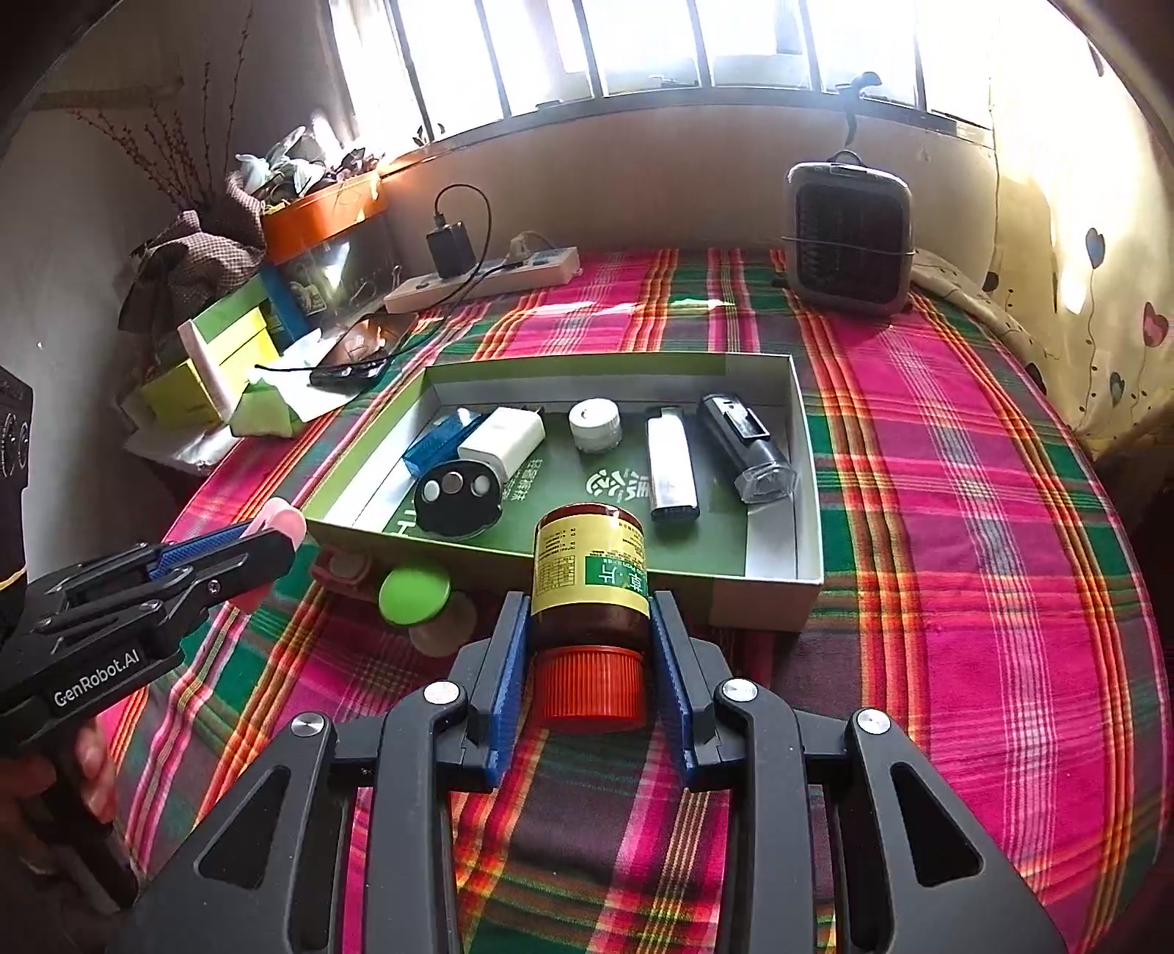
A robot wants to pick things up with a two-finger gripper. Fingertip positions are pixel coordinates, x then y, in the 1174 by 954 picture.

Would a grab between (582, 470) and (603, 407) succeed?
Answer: Yes

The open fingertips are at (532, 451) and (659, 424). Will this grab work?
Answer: No

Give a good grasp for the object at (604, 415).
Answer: [[557, 445], [641, 428]]

